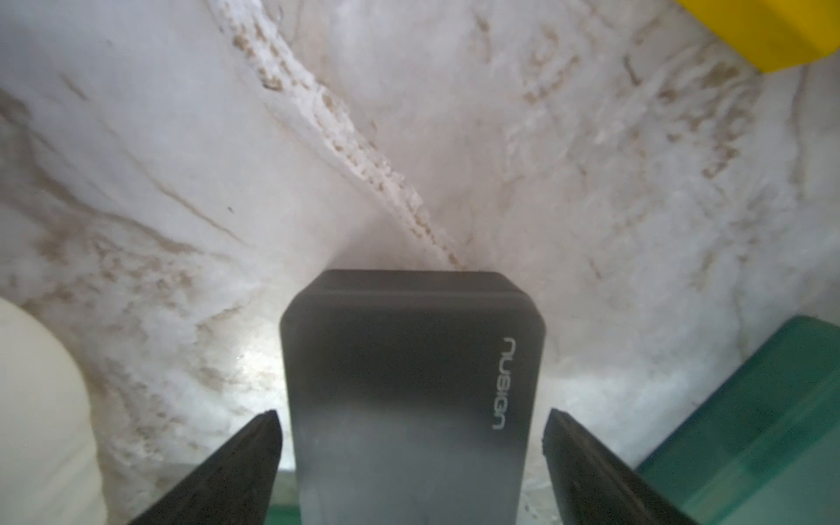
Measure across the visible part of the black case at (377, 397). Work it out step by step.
Actual span ≈ 6.8 cm
Edge pixels: (288, 397), (533, 397)
Apparent span = 533 − 288 = 245 px
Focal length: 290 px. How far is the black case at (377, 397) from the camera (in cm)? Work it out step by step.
Distance = focal length × actual span ÷ apparent span = 290 × 6.8 ÷ 245 = 8.0 cm
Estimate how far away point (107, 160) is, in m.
0.087
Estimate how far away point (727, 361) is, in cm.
11.0
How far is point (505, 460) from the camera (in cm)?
9.0
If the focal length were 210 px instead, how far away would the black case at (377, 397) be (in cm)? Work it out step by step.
Distance = focal length × actual span ÷ apparent span = 210 × 6.8 ÷ 245 = 5.8 cm
